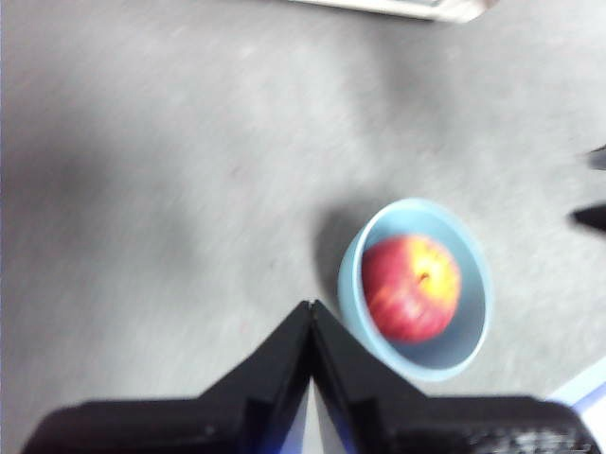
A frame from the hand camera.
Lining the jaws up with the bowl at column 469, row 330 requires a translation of 11.6 cm right and 10.9 cm down.
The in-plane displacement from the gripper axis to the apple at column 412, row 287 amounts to 6.7 cm right and 6.5 cm down.
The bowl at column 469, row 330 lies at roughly 31.5 cm from the camera.
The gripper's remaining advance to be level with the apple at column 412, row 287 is 13.7 cm.
